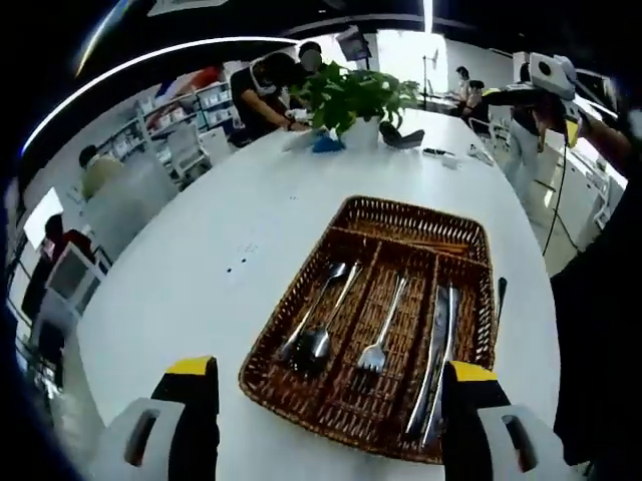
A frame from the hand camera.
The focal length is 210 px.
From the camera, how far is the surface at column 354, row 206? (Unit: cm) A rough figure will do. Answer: 38 centimeters.
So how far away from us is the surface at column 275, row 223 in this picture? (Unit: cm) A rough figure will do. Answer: 43 centimeters.
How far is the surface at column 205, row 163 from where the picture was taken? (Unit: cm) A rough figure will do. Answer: 202 centimeters.
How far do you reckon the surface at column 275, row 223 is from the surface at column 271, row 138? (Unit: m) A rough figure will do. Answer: 0.78 meters.
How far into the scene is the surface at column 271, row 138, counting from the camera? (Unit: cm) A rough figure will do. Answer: 94 centimeters.
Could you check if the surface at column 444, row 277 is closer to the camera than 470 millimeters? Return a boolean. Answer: True
